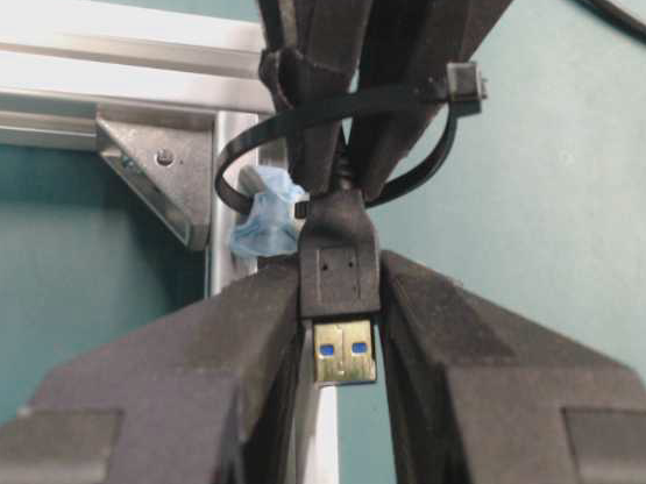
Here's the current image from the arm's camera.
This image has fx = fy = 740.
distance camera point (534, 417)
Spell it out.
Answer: Eight centimetres.
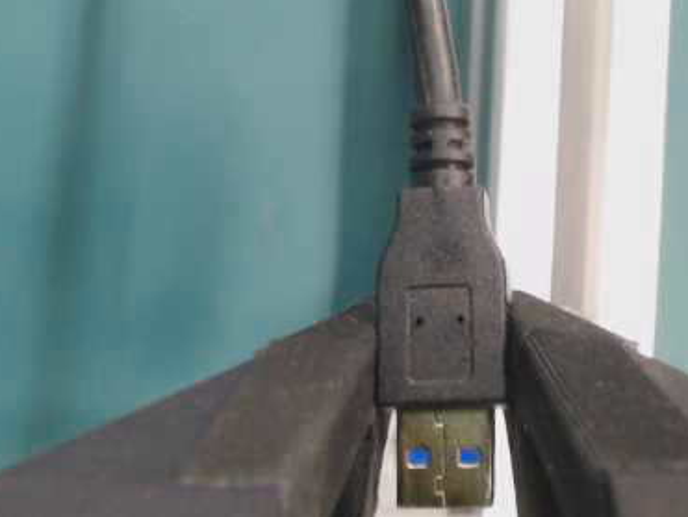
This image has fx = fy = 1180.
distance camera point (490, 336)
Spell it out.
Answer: Twelve centimetres.
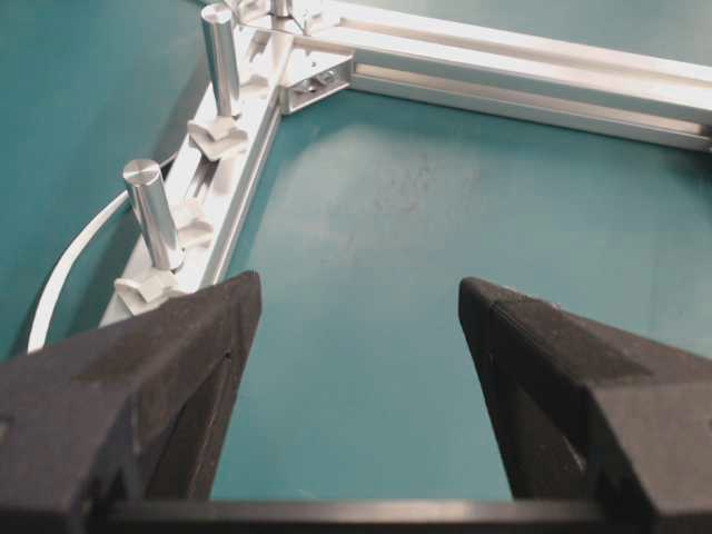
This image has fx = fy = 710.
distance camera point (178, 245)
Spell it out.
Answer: Twenty-six centimetres.
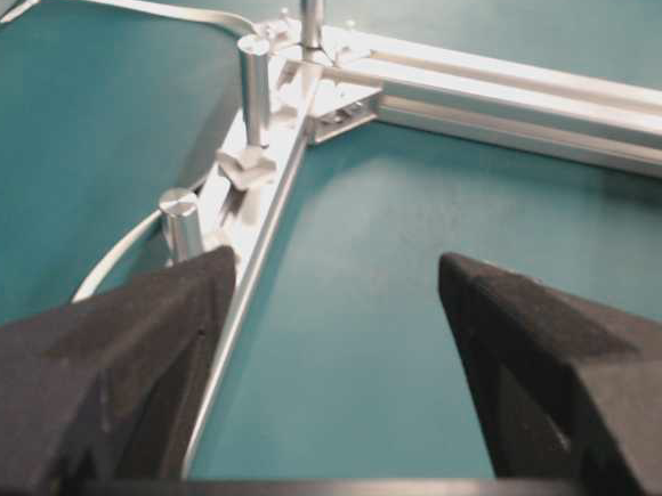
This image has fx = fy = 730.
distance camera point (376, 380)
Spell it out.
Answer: Twenty-nine centimetres.
